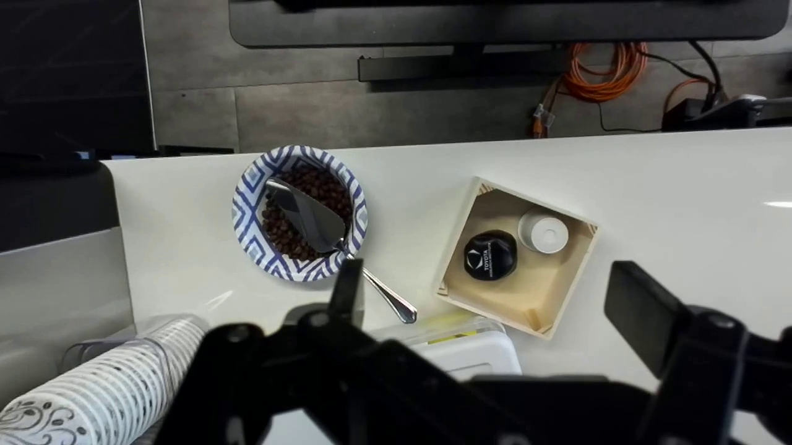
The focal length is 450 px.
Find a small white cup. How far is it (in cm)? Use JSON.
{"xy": [542, 232], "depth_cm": 46.6}
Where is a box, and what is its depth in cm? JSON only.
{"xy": [523, 300], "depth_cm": 52.5}
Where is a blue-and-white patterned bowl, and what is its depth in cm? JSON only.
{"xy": [289, 156], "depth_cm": 49.4}
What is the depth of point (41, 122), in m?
1.300
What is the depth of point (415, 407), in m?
0.079
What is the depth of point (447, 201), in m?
0.519
